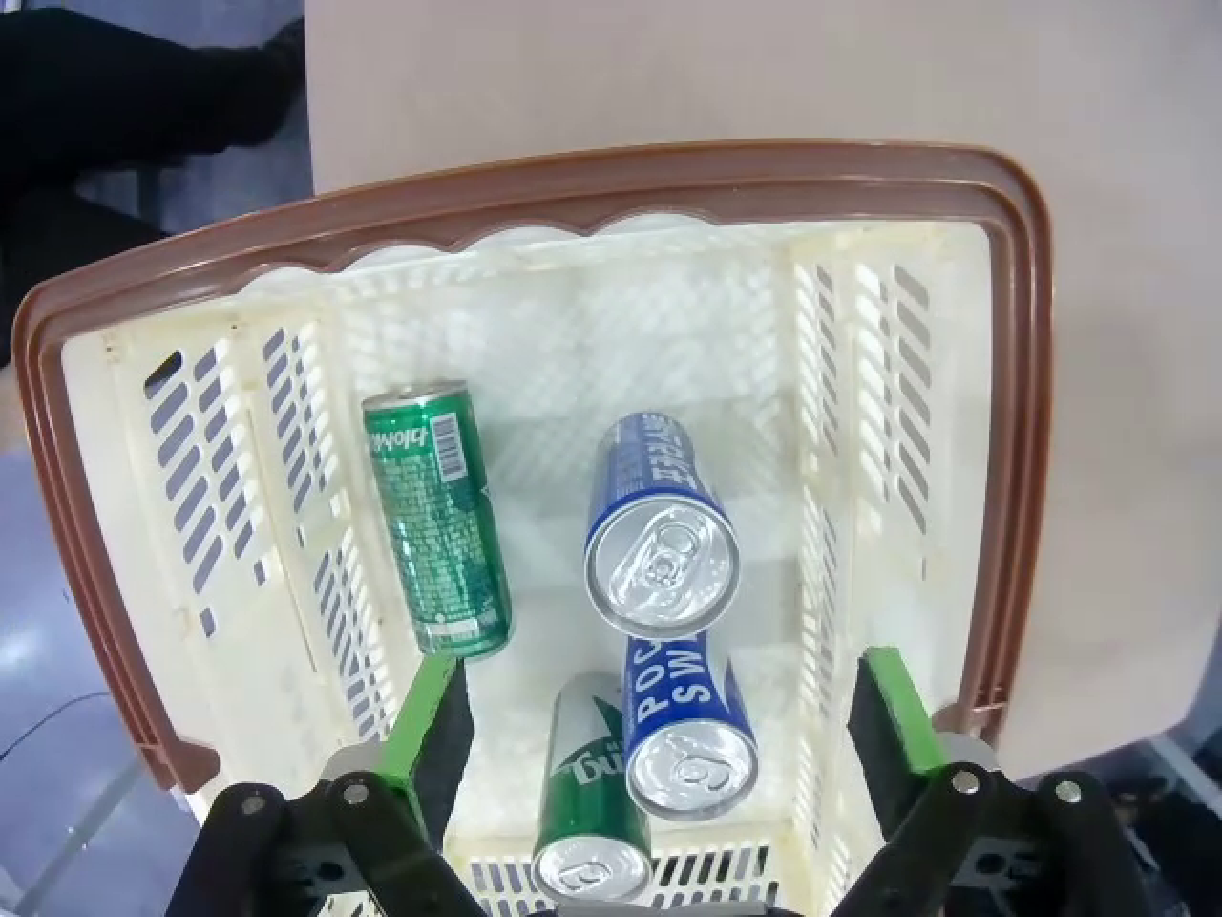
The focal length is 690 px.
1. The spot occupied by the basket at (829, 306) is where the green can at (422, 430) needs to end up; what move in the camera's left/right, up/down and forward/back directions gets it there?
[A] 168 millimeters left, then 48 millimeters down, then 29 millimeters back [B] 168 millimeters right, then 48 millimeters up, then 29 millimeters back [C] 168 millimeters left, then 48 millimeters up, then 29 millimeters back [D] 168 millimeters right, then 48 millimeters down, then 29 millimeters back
B
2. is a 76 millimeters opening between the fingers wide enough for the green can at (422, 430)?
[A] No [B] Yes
B
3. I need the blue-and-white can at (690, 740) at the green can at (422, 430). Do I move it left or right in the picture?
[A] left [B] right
A
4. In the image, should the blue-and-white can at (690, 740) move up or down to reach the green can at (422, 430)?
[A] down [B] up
B
